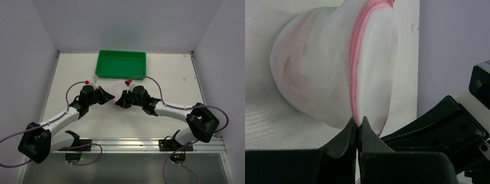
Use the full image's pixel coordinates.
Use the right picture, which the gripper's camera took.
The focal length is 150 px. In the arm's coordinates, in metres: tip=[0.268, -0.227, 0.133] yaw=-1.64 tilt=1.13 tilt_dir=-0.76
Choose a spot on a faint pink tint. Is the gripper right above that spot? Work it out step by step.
Faint pink tint: at (295, 65)
Where the gripper would land: (343, 114)
Gap right in the image: about -0.028 m
Gap up in the image: about 0.054 m
Image right, in the arm's axes = (cos(yaw), sin(yaw)) = (cos(-1.64), sin(-1.64)) = (-0.069, -0.998)
Image up, in the arm's axes = (-sin(yaw), cos(yaw)) = (0.998, -0.069)
Move = gap right * image right + gap up * image up = -0.028 * (-0.069, -0.998) + 0.054 * (0.998, -0.069) = (0.056, 0.024) m
Target = tip + move = (0.268, -0.227) + (0.056, 0.024) = (0.324, -0.203) m
Distance to move = sqrt(0.056^2 + 0.024^2) = 0.061 m
Lined up (within 0.02 m)? 0.061 >= 0.02, so no
